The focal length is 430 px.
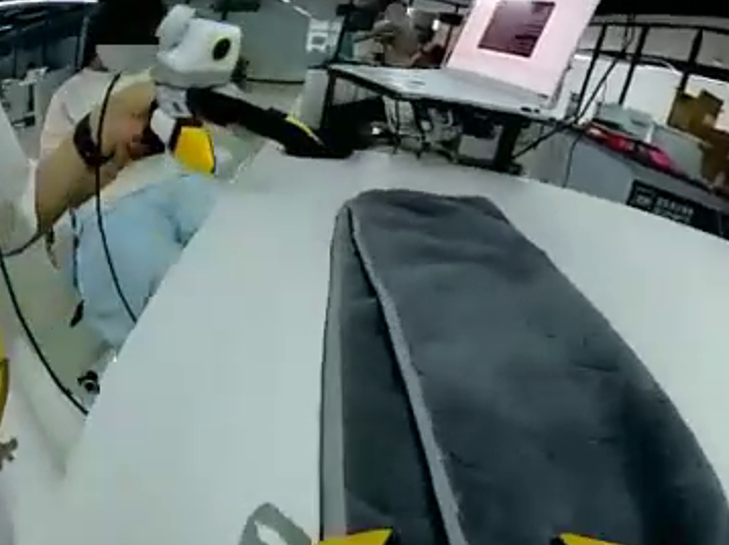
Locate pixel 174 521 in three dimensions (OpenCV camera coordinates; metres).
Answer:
(-0.082, 0.091, 0.136)

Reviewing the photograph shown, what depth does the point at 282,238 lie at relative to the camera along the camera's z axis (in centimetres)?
35.8

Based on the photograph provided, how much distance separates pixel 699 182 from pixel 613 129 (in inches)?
26.65

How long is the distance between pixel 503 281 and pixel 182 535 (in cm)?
25.8

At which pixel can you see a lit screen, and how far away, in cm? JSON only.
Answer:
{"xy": [526, 23], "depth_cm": 61.3}

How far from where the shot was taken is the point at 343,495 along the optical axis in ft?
0.496

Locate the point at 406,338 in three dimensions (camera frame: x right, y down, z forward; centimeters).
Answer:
(2.3, 3.6, 23.2)

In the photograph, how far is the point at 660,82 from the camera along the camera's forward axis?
11.590 ft

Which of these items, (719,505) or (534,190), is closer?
(719,505)

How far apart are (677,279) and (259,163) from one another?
0.560m

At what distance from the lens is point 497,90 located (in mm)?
638

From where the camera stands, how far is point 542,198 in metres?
0.627

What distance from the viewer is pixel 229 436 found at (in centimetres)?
17.9

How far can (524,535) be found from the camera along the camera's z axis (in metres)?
0.128

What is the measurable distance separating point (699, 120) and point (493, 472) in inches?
116.30

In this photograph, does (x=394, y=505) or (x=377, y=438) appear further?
(x=377, y=438)

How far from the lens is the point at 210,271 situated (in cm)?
30.0

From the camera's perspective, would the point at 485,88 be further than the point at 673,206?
No
